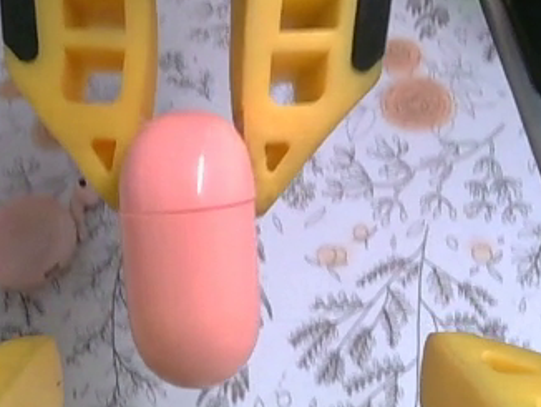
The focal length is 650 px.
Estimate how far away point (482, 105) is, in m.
0.349
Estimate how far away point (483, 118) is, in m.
0.342
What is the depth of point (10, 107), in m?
0.401
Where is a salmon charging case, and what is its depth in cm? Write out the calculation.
Location: (188, 208)
Edge pixels: (183, 111), (196, 387)
Span in pixels = √((196 − 183)² + (387 − 111)²) = 276 px
Actual span ≈ 4.3 cm
Distance = focal length × actual span / span in pixels = 650 × 4.3 / 276 = 10.1 cm
